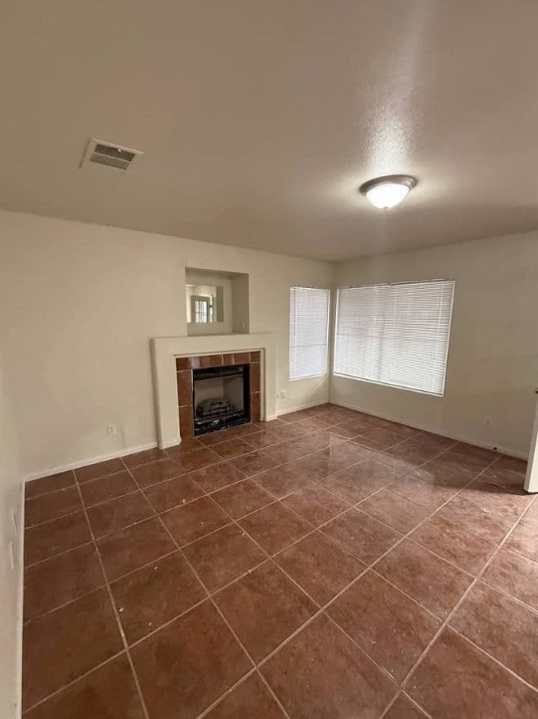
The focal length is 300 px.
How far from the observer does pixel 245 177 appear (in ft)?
6.42

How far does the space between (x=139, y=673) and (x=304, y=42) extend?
2.50 metres

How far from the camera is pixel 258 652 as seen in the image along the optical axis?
4.42 ft

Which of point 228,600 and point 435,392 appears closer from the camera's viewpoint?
point 228,600

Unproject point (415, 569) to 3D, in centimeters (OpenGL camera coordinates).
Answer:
(90, -129, -182)

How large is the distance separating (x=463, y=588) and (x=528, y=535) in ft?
2.79

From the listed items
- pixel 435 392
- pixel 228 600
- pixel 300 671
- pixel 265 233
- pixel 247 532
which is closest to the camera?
pixel 300 671

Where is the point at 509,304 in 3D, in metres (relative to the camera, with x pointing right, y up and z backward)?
(2.58, 0.58, -3.28)

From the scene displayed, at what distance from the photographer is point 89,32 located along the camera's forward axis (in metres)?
0.96

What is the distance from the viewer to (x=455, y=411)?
376 centimetres

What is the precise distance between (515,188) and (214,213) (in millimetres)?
2234

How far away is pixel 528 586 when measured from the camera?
1.72 metres

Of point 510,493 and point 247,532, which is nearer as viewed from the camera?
point 247,532

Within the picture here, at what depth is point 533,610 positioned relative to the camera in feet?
5.17

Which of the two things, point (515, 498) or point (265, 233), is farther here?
point (265, 233)

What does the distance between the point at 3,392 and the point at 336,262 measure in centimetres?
455

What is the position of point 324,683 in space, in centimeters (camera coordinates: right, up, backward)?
(24, -138, -124)

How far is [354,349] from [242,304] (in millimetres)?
1989

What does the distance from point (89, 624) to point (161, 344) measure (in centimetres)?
241

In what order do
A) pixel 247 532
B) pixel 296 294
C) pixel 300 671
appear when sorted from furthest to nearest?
pixel 296 294, pixel 247 532, pixel 300 671

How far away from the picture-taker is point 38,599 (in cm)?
159

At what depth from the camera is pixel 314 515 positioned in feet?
7.57

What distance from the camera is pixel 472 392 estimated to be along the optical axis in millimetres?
3604
